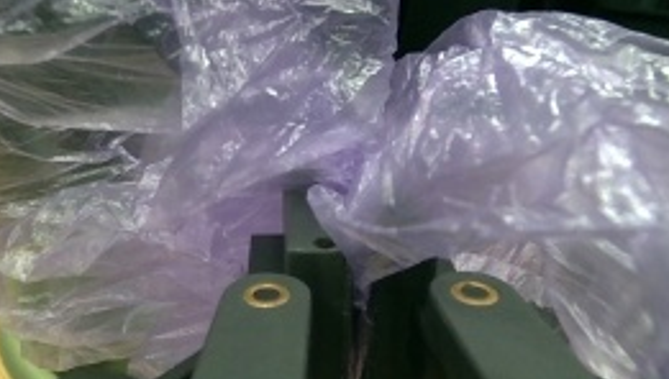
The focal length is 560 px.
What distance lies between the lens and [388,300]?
0.08m

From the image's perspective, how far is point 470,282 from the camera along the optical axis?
0.250 feet

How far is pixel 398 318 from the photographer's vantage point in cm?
8.4

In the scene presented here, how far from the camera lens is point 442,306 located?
0.232 ft

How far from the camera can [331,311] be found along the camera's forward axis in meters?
0.08

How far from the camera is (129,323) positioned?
11.3 cm
